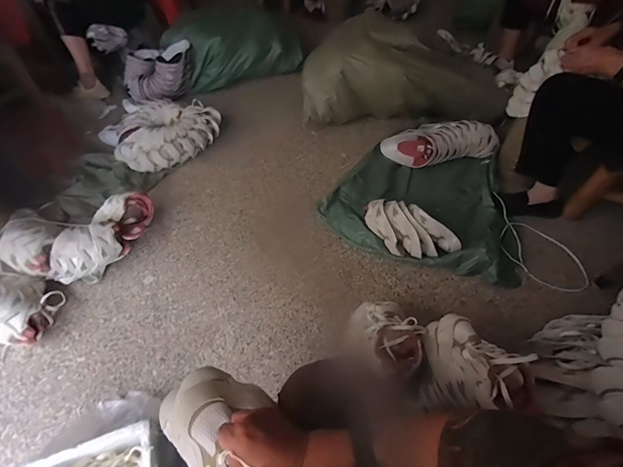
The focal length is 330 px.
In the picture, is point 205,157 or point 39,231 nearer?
point 39,231

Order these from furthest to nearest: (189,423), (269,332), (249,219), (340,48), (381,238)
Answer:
(340,48) > (249,219) > (381,238) > (269,332) > (189,423)

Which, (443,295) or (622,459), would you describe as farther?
(443,295)

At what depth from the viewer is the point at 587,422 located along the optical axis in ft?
1.977

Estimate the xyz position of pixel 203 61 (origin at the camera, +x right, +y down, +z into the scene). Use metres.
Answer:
(-0.571, -0.907, 1.753)

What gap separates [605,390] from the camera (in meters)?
0.585

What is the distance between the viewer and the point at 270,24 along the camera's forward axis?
5.965 feet

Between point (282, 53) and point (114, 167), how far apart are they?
1145 millimetres

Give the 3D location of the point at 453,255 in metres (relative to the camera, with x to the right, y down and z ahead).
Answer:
(0.448, 0.068, 1.052)

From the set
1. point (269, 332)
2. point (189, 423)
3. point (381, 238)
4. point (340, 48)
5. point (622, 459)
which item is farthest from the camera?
point (340, 48)

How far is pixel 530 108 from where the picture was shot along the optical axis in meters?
1.173

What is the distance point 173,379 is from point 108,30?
6.503 feet

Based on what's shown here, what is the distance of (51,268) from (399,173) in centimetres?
125.5

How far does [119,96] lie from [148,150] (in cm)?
88.6

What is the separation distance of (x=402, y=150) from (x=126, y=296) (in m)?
1.189

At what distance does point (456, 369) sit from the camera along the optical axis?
649 millimetres

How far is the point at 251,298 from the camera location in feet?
3.473

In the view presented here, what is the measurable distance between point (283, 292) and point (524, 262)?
2.591 feet

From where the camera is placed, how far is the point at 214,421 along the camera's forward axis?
17.11 inches

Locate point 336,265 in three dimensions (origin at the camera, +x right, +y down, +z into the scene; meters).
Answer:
(0.084, 0.109, 1.119)

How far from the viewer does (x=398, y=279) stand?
1.085 meters

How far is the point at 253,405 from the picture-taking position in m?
0.475

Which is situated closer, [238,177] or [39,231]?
[39,231]
